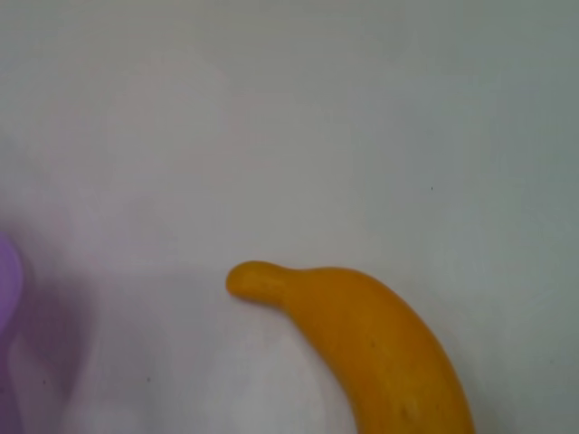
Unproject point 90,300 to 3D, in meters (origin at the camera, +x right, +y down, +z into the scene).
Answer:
(-0.088, 0.035, 0.237)

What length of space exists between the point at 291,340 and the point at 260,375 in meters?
0.019

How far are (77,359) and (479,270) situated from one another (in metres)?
0.170

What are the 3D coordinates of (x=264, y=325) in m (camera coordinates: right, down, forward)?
(-0.013, 0.045, 0.226)

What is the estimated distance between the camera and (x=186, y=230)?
246mm

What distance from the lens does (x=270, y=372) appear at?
0.716 feet

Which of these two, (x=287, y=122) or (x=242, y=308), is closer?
(x=242, y=308)

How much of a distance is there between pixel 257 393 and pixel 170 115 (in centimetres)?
14.0

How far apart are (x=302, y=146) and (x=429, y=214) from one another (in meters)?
0.067

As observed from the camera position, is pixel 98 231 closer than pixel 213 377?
No

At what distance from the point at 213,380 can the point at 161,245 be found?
0.064 m

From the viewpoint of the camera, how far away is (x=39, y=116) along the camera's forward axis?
10.88 inches

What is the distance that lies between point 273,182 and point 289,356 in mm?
79

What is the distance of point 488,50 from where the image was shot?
0.888 feet

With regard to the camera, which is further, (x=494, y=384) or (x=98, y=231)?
(x=98, y=231)

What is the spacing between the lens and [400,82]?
0.877ft

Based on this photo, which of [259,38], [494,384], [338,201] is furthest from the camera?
[259,38]

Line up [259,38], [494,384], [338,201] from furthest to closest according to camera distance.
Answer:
[259,38]
[338,201]
[494,384]

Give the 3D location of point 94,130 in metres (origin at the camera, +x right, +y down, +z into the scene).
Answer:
(-0.099, -0.043, 0.272)

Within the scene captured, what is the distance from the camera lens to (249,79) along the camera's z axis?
10.89 inches

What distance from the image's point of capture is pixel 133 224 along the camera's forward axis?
0.249 m

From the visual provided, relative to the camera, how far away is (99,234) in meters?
0.249

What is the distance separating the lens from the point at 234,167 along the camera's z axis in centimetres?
25.6
